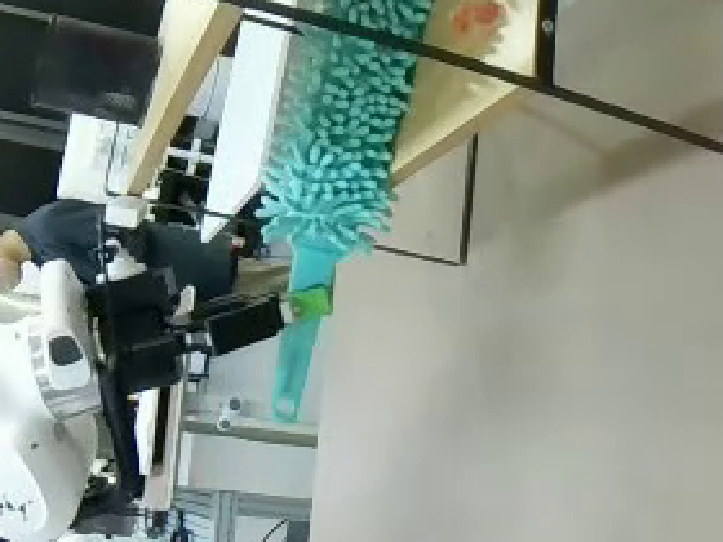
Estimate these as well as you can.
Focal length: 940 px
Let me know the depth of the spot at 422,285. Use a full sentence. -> Relative to the camera, the spot at 422,285 sits at a depth of 1.137 m.
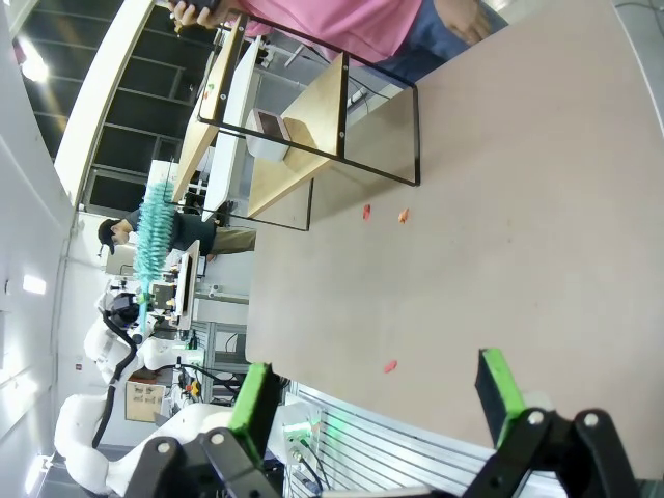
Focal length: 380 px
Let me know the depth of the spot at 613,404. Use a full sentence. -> Relative to the camera, the spot at 613,404 sits at a depth of 0.269 m.
